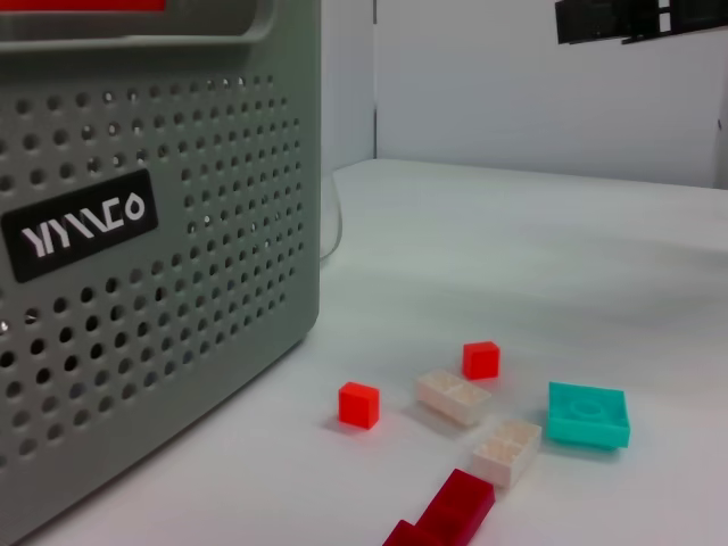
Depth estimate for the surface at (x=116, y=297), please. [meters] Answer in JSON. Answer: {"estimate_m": 0.239}
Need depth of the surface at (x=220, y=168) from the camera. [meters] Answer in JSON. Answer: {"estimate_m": 0.280}
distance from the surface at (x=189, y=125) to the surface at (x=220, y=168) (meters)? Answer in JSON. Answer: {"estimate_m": 0.026}
